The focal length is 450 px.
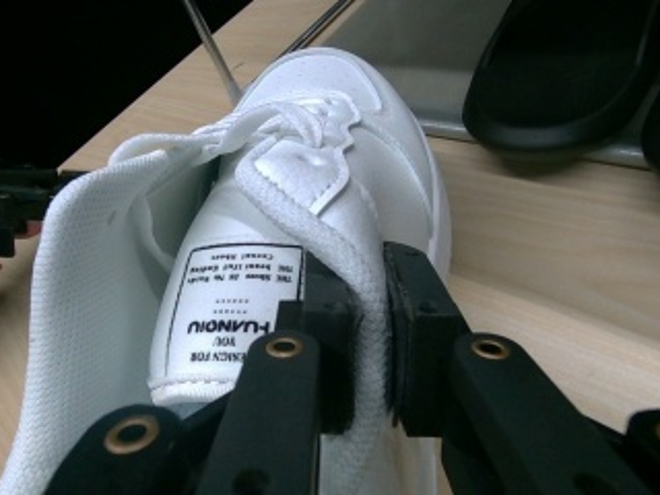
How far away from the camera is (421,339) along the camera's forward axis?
0.250 ft

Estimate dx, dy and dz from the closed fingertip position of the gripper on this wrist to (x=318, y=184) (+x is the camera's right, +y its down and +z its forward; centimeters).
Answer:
(-1.0, -2.4, 0.0)

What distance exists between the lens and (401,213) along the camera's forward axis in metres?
0.154

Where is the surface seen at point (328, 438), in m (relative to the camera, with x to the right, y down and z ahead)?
(0.000, 0.035, 0.082)

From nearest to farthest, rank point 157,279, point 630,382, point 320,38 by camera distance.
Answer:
1. point 157,279
2. point 630,382
3. point 320,38

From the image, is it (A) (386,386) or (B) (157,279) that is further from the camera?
(B) (157,279)

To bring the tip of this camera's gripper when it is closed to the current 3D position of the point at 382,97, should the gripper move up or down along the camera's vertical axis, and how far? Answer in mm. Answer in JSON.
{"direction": "up", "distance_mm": 65}

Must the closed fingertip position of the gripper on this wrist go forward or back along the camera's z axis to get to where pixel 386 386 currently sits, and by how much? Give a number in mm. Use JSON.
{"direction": "back", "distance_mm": 27}

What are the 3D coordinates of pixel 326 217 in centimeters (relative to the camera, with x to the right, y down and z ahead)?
(-0.1, -0.7, 10.4)

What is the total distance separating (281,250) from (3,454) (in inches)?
10.41

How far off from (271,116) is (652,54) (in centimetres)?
21.8

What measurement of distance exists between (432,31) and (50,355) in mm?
384

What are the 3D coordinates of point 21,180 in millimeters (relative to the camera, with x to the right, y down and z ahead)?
(-223, -48, 317)

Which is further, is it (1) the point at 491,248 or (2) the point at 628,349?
(1) the point at 491,248

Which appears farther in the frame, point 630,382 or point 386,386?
point 630,382

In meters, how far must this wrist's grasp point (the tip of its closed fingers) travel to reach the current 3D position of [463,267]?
0.138

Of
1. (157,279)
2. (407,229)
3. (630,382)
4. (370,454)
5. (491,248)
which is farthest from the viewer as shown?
(491,248)

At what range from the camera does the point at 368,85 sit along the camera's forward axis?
0.170m

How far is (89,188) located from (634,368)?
0.203m

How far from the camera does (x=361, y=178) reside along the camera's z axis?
0.138m

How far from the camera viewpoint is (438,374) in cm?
7.7

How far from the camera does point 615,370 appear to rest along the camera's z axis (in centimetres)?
18.3

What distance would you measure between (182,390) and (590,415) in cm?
16.1

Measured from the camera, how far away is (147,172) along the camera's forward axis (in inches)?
4.26

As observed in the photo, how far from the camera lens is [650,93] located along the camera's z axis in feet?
0.779

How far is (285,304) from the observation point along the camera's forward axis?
88mm

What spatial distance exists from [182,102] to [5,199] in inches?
9.52
